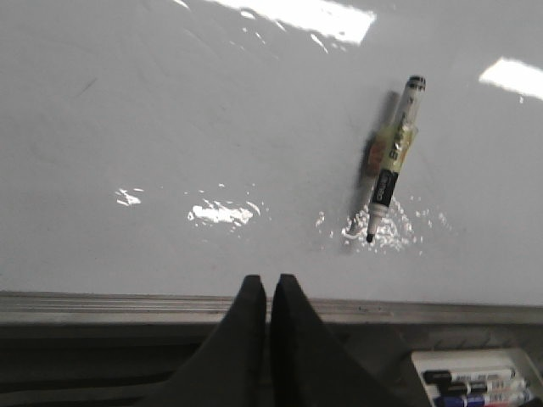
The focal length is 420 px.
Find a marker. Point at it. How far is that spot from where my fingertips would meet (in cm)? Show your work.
Where the fingertips would meet: at (270, 305), depth ~ 11.6 cm
Marker: at (400, 135), depth ~ 31.4 cm
Forward = object depth - fingertip depth = 31.4 - 11.6 = 19.8 cm
Right of the fingertips ~ 9.7 cm
Down from the fingertips ~ -7.2 cm
Total distance = sqrt(forward**2 + right**2 + down**2) = sqrt(19.8**2 + 9.7**2 + (-7.2)**2) = 23.2 cm
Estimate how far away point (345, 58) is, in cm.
32.3
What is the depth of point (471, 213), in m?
0.376
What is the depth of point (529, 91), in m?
0.396
